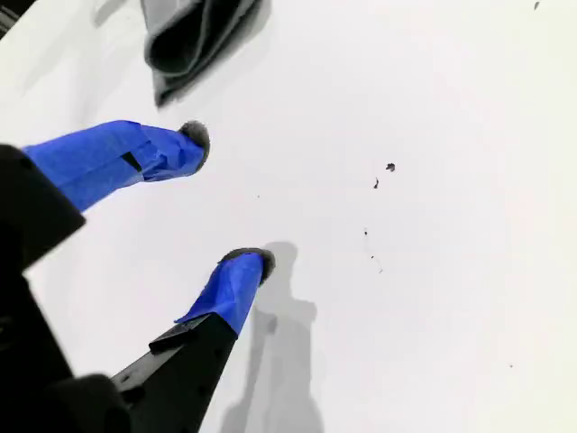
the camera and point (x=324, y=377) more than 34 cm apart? No.
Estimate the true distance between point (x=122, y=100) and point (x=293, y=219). About 19.8 cm.
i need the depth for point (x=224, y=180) About 20.4 cm.
